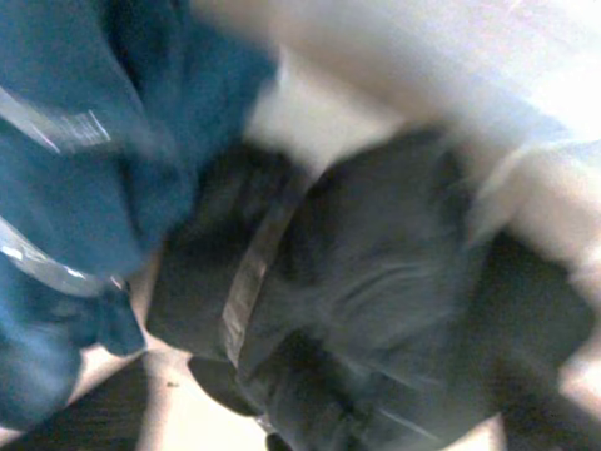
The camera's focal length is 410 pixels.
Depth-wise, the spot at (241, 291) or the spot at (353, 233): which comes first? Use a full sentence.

Checking the spot at (241, 291) against the spot at (353, 233), the one with less depth is the spot at (353, 233).

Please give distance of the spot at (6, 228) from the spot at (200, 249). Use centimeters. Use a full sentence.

The distance from the spot at (6, 228) to the spot at (200, 249) is 8.6 centimetres.

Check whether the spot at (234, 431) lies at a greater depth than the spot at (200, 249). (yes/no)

yes

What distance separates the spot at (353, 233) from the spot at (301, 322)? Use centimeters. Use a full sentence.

The 3D distance between the spot at (353, 233) and the spot at (301, 322) comes to 4.4 centimetres.

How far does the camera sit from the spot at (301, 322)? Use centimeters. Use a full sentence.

The distance between the lens and the spot at (301, 322) is 16.4 centimetres.

